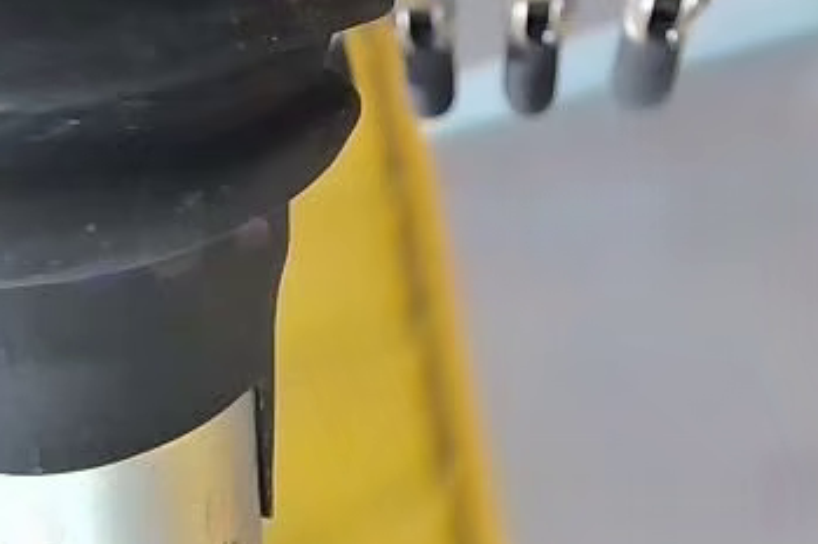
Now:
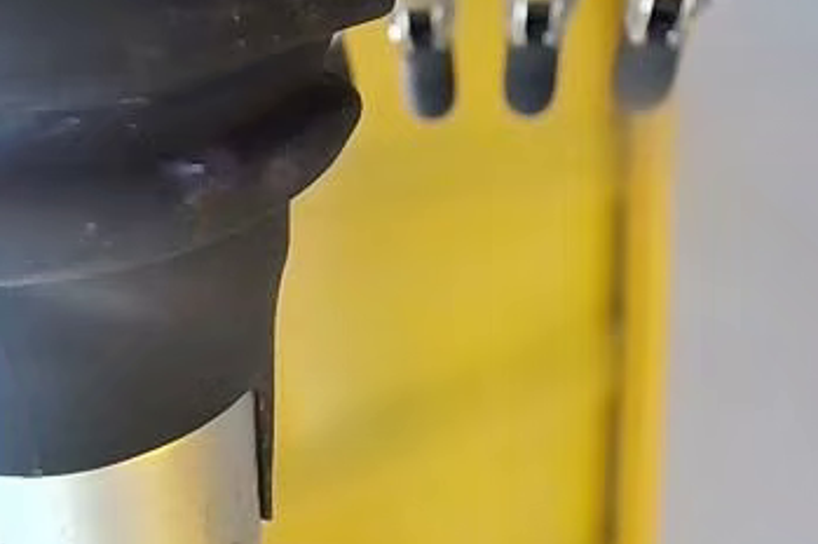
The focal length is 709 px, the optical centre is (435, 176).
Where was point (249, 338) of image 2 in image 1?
on the gripper
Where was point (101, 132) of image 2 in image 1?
on the gripper
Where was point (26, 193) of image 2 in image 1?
on the gripper
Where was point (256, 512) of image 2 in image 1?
on the gripper
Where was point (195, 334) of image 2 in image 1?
on the gripper
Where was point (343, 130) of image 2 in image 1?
on the gripper
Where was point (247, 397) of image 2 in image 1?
on the gripper
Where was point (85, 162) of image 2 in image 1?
on the gripper
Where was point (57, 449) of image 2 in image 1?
on the gripper
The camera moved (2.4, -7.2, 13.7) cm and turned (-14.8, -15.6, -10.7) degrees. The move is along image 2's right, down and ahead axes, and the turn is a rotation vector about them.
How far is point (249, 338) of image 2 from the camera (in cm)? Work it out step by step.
In image 1: it moves with the camera, so can't triangulate
Depth: about 7.1 cm
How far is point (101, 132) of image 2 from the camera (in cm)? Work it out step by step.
In image 1: it moves with the camera, so can't triangulate
Depth: about 5.2 cm
